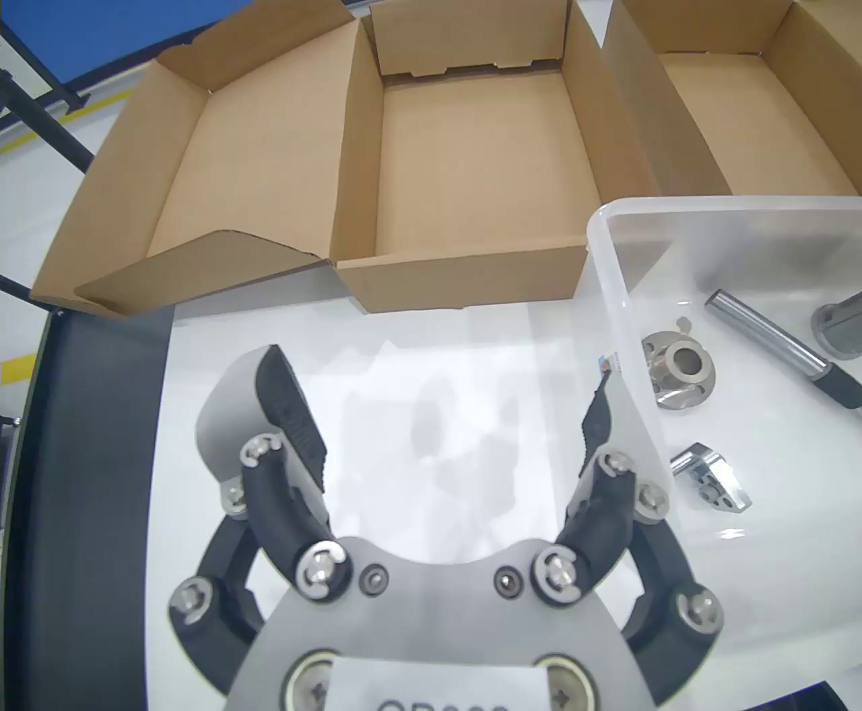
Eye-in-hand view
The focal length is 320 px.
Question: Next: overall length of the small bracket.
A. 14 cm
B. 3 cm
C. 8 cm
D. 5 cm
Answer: D

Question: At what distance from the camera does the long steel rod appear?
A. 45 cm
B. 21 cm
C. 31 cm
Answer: B

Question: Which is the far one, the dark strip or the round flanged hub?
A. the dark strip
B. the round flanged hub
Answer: A

